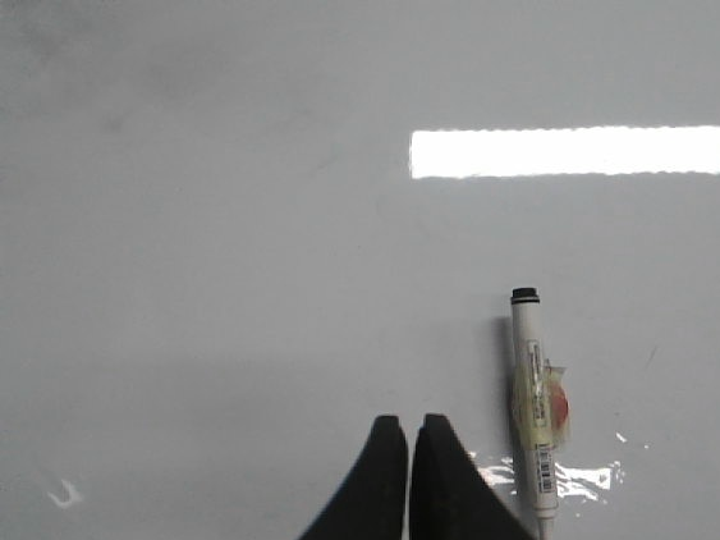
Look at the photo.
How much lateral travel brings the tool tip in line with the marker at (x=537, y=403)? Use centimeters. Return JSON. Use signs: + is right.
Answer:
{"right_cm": 6.8}
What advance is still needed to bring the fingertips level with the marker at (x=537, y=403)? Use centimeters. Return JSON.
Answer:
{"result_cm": 18.1}
